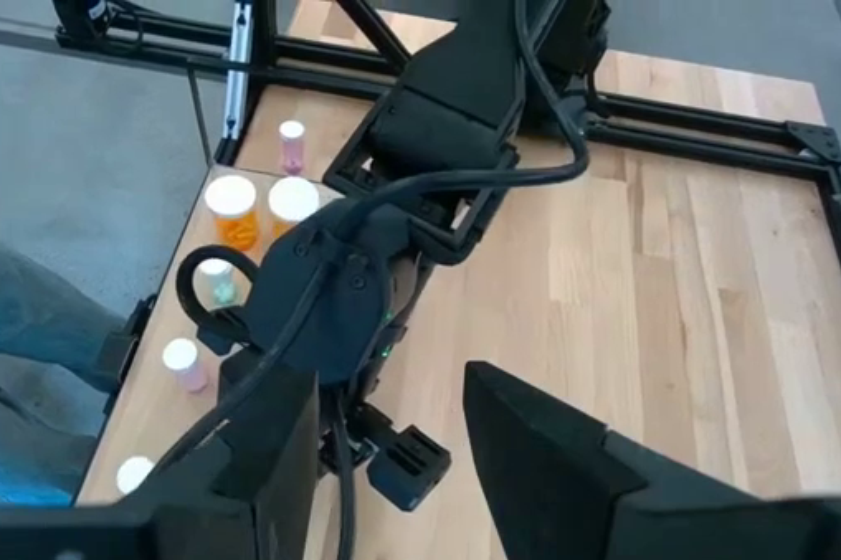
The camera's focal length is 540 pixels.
Seen from the camera, the white cap seen at (230,190) lies at a depth of 19.2 in.
The white cap seen at (230,190) is roughly 1.8 in across.
The z-distance from the camera to the small bottle seen at (182,362) is 16.3 in.
